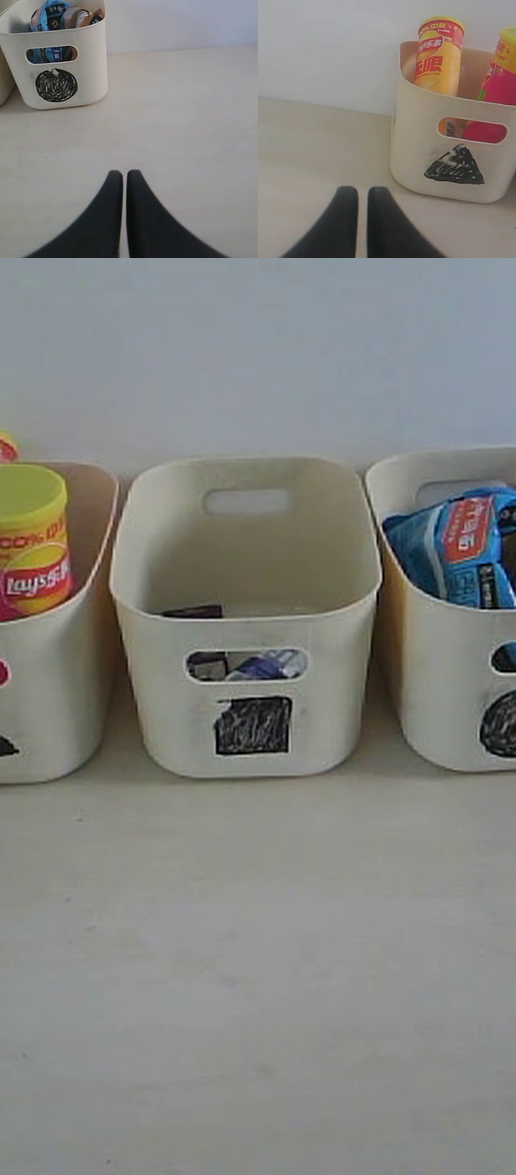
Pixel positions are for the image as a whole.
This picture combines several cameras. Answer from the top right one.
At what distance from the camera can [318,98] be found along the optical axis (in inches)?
26.19

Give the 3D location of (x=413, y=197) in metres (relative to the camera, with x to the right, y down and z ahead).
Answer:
(0.032, 0.084, 0.472)

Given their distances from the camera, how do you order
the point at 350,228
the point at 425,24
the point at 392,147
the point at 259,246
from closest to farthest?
1. the point at 350,228
2. the point at 259,246
3. the point at 392,147
4. the point at 425,24

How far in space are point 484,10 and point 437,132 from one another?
0.265 metres

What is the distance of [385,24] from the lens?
0.607 metres

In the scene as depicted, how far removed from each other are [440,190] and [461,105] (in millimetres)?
114

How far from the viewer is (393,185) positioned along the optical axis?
48.9cm

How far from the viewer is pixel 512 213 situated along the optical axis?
0.478m

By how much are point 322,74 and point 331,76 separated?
0.048 feet

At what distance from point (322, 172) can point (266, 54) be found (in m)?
0.259

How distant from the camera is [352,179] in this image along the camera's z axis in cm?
48.3

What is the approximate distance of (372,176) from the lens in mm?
498

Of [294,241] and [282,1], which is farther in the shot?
[282,1]

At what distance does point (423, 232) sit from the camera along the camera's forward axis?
0.419 meters

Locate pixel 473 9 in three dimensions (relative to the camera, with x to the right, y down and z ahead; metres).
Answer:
(0.133, -0.184, 0.599)

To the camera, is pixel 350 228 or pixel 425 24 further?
pixel 425 24

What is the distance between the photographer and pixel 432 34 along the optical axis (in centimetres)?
56.3

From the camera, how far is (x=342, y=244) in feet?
0.260

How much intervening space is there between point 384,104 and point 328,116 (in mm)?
104

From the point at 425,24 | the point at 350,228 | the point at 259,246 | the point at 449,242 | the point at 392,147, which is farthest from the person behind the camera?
the point at 425,24

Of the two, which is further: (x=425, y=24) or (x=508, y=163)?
(x=425, y=24)

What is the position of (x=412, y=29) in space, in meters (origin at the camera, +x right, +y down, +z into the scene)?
(0.040, -0.159, 0.611)

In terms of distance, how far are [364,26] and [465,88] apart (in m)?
0.196
